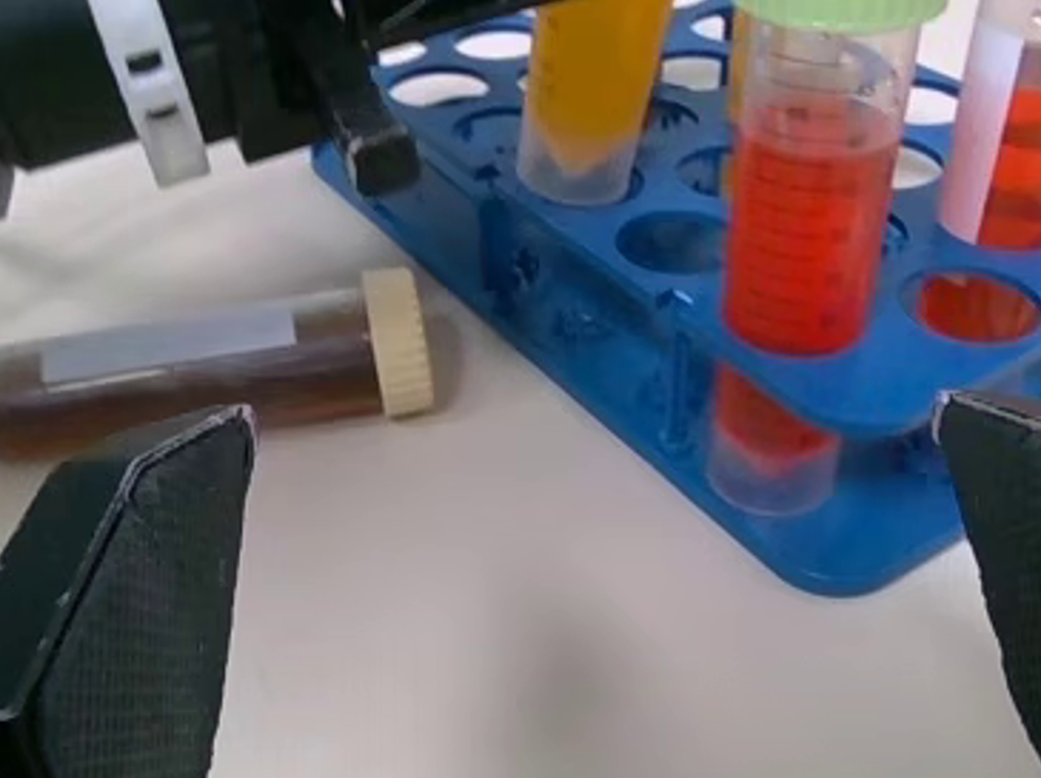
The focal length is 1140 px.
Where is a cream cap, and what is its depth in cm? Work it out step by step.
Position in the image: (400, 343)
Edges: (386, 271), (413, 414)
Apparent size = √((413 - 386)² + (414 - 271)²) = 146 px
Actual size ≈ 3.4 cm
Distance from the camera = focal length × actual size / apparent size = 1140 × 3.4 / 146 = 26.5 cm
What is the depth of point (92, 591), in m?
0.069
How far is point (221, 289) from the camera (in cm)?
32.3
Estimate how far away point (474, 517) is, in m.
0.246
